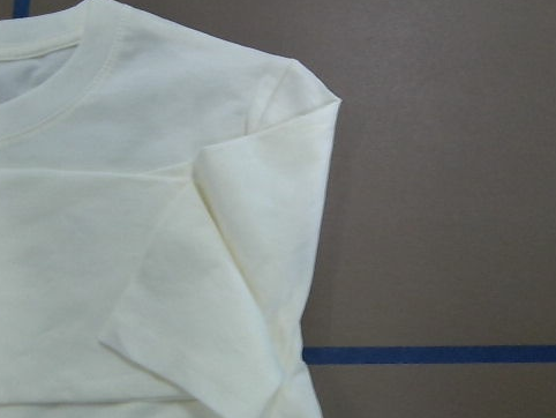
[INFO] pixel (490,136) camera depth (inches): 13.2
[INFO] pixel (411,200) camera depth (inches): 12.8
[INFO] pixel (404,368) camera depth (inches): 11.9
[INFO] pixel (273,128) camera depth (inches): 13.1
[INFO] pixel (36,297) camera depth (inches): 12.0
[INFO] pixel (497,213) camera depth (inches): 12.8
